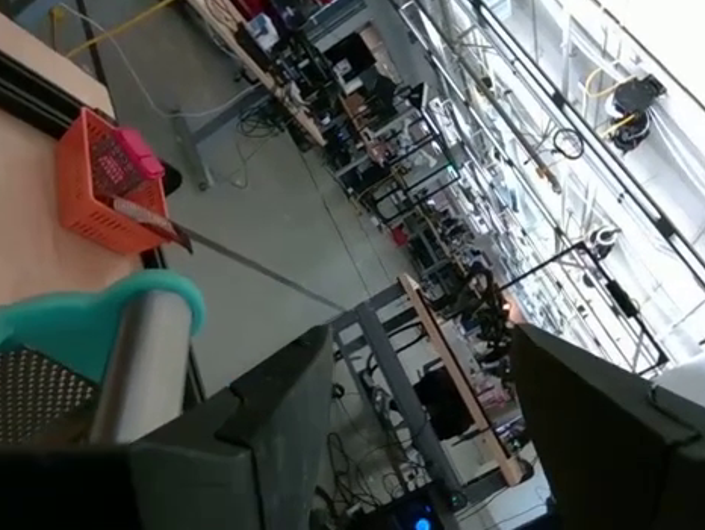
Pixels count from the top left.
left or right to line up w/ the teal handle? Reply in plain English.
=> In the photo, the teal handle is found to the left of the gripper.
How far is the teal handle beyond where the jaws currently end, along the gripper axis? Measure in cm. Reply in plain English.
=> The forward offset of the teal handle from the gripper's fingertips along the tool axis is 5.8 cm.
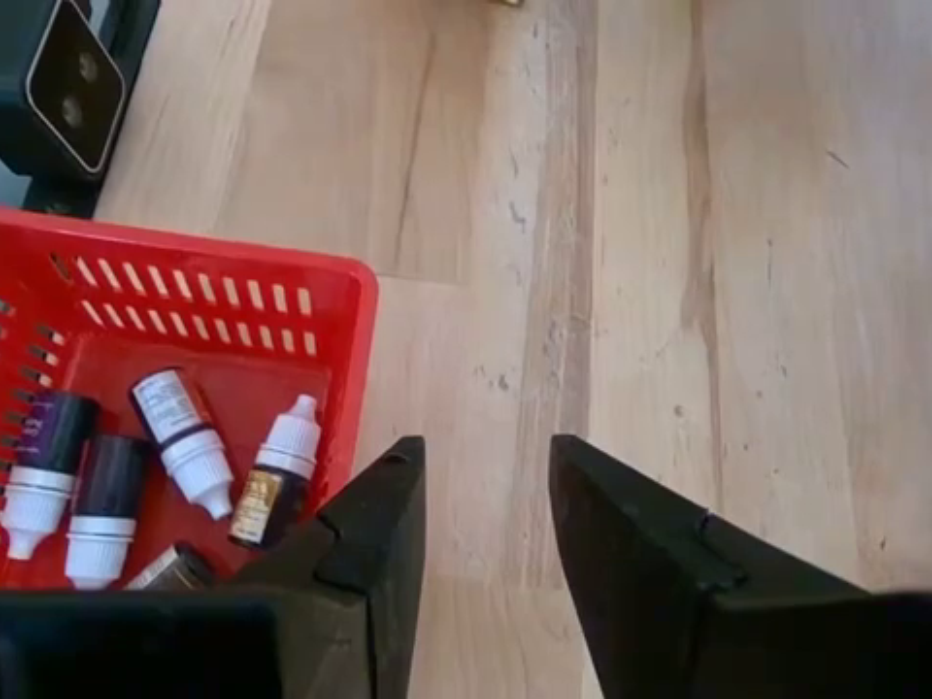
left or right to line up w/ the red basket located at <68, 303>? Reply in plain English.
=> In the photo, the red basket is found to the left of the gripper.
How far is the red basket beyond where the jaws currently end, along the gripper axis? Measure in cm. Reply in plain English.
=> The forward offset of the red basket from the gripper's fingertips along the tool axis is 9.0 cm.
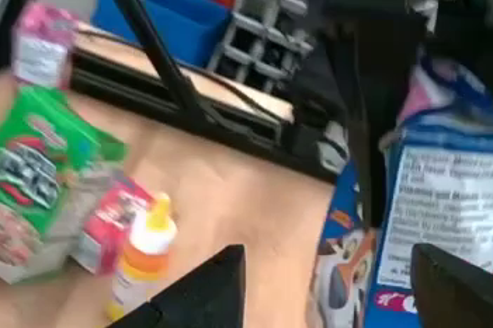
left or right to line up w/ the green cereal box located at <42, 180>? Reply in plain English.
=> In the photo, the green cereal box is found to the left of the gripper.
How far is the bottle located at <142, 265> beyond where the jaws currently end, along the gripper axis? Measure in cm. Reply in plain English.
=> The forward offset of the bottle located at <142, 265> from the gripper's fingertips along the tool axis is 16.3 cm.
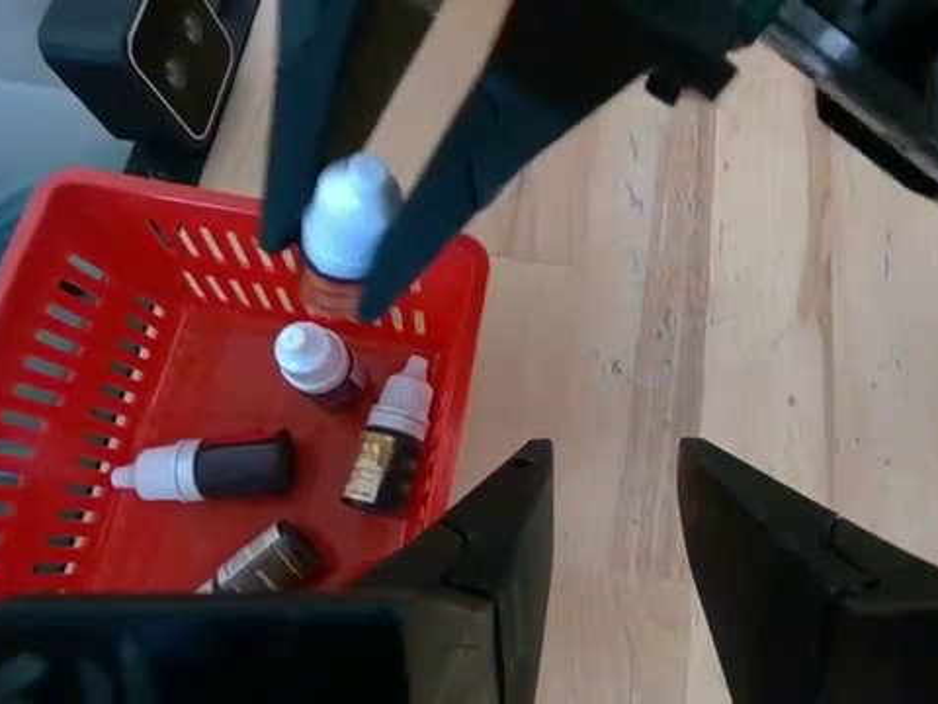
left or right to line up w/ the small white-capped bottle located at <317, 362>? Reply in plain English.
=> In the photo, the small white-capped bottle located at <317, 362> is found to the left of the gripper.
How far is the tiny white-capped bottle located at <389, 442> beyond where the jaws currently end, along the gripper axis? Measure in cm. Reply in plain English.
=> The forward offset of the tiny white-capped bottle located at <389, 442> from the gripper's fingertips along the tool axis is 6.5 cm.
